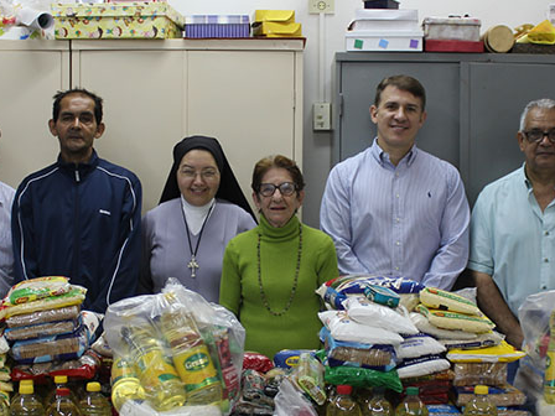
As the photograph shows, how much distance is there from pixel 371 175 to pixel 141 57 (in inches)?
50.7

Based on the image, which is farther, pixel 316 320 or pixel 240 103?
pixel 240 103

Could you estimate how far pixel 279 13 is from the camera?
3.98 metres

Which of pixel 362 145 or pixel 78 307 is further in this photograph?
pixel 362 145

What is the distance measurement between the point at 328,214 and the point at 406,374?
1.70m

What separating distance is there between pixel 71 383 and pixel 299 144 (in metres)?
2.28

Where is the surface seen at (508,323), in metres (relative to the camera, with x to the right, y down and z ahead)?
(0.95, 0.48, 3.31)

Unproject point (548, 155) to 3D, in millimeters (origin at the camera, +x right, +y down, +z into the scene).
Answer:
(1104, -212, 3332)

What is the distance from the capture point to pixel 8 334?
1.87 meters

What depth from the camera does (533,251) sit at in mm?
3332

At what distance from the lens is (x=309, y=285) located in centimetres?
302

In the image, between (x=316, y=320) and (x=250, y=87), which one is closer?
(x=316, y=320)

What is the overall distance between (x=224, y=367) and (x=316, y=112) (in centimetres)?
272

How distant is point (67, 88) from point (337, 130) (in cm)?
133

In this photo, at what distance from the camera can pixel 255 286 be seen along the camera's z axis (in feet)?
9.89

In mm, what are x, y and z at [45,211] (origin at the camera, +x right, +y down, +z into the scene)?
(-953, 14, 3323)

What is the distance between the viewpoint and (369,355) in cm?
182

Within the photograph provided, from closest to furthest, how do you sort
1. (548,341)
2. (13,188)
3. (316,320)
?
(548,341), (316,320), (13,188)

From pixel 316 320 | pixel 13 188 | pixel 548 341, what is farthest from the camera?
pixel 13 188

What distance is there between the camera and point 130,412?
5.61 feet

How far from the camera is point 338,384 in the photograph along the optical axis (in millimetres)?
1809

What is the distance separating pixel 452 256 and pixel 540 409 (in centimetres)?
153

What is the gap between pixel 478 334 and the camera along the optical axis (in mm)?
2005
